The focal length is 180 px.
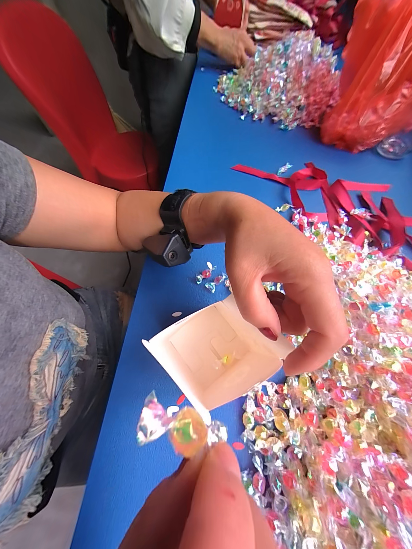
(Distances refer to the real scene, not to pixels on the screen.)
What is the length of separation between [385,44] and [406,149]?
202 millimetres

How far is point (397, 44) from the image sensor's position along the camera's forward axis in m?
0.311

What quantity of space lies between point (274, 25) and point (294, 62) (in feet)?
1.323

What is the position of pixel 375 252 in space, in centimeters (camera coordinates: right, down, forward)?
(28.0, -3.6, 30.1)

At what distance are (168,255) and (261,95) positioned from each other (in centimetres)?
55.0

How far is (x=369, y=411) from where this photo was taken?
0.196m

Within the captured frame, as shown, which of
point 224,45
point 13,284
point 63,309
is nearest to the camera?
point 13,284

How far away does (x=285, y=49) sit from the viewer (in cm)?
44.7

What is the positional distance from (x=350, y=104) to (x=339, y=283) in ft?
1.330

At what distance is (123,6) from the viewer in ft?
1.396

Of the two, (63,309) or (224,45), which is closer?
(63,309)

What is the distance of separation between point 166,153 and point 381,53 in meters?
0.794

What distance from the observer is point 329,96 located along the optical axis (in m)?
0.493

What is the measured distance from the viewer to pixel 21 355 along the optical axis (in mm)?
185

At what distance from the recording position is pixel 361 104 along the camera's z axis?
0.373m

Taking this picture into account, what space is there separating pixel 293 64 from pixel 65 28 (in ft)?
2.982

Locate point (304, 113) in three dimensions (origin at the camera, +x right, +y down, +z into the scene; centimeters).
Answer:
(25.1, -41.0, 46.5)

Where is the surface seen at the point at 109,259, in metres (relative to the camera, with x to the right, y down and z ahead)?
(-0.625, -0.095, 1.180)

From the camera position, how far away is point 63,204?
203 millimetres

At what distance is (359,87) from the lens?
0.360 meters

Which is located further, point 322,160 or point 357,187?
point 322,160

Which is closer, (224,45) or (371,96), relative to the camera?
(371,96)

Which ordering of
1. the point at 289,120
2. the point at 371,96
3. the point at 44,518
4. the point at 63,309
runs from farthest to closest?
the point at 44,518 > the point at 289,120 > the point at 371,96 > the point at 63,309
